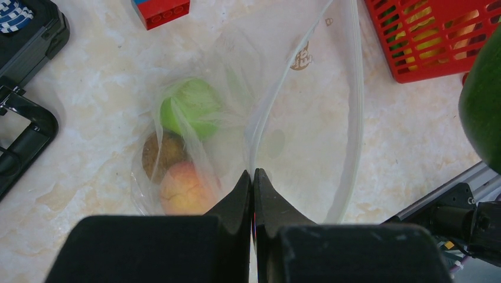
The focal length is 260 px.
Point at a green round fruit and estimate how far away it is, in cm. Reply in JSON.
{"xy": [192, 95], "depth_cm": 33.8}
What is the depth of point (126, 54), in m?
0.332
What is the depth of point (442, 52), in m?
0.366
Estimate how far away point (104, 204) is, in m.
0.315
